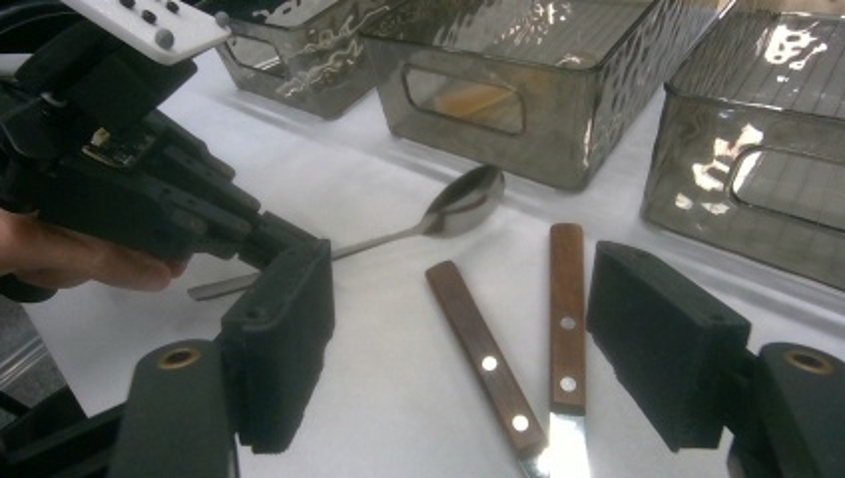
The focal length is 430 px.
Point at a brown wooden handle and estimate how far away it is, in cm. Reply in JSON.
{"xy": [517, 421], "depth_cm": 16.3}
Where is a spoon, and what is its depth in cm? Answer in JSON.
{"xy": [465, 204], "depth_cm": 23.4}
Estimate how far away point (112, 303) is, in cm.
26.0
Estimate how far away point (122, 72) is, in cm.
15.6
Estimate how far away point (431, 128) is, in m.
0.286
